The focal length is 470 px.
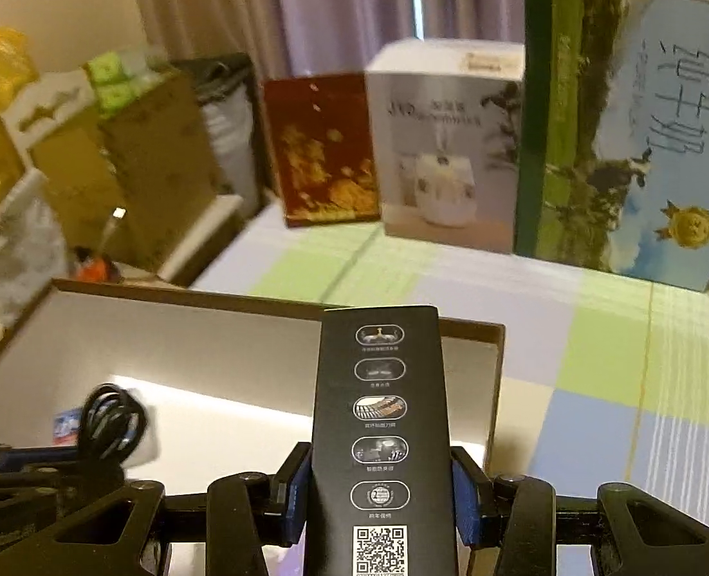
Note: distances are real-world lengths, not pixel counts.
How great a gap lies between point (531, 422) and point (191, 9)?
5.556 feet

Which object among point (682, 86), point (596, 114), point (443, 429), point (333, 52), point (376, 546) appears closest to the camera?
point (376, 546)

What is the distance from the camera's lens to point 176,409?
0.361 metres

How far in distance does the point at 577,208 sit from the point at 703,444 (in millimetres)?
225

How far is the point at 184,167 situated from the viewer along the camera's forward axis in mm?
1169

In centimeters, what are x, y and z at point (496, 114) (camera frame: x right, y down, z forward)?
(11.3, -14.4, 36.7)

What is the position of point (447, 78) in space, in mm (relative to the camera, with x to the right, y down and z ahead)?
(73, -172, 363)

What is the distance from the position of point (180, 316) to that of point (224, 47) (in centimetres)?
149.9

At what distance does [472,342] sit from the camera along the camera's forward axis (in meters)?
0.241

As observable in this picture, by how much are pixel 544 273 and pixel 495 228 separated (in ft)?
0.206

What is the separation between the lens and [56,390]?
1.108 ft

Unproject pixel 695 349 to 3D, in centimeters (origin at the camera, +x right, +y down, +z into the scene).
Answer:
(28.9, 4.4, 33.4)

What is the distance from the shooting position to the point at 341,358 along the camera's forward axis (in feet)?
0.491

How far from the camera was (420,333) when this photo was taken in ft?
0.505

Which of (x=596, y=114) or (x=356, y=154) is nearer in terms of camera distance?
(x=596, y=114)

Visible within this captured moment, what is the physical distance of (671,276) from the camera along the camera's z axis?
386 mm

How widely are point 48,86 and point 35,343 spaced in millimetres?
1144

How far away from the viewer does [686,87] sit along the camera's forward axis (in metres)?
0.277

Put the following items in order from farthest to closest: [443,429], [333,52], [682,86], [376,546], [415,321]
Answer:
1. [333,52]
2. [682,86]
3. [415,321]
4. [443,429]
5. [376,546]

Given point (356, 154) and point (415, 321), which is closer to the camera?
point (415, 321)

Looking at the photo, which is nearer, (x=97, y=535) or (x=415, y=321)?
(x=97, y=535)

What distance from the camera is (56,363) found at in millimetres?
339

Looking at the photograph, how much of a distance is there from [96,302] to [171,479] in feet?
0.465
